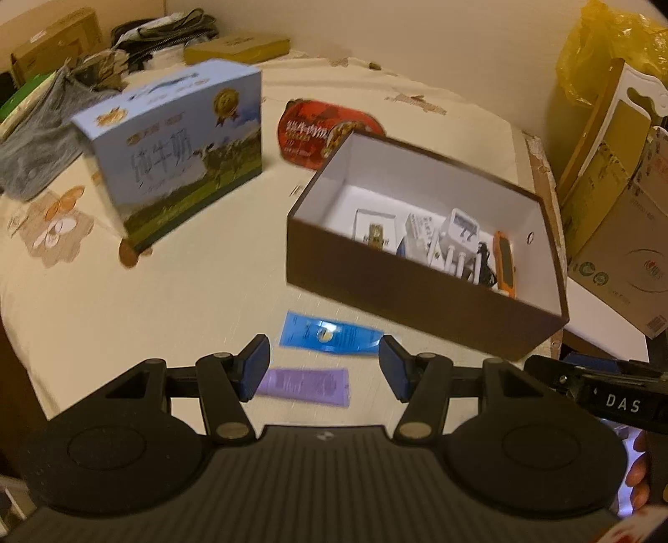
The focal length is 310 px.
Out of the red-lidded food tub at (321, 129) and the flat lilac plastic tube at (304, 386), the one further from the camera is the red-lidded food tub.
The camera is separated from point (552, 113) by 79 cm.
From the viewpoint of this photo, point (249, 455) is 5 cm away.
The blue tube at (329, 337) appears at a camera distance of 35 cm.
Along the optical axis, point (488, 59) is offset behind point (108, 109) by 50 cm.
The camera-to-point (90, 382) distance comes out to 28 cm.
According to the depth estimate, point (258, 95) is 42 cm from the camera.
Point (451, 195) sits 48 cm from the camera.
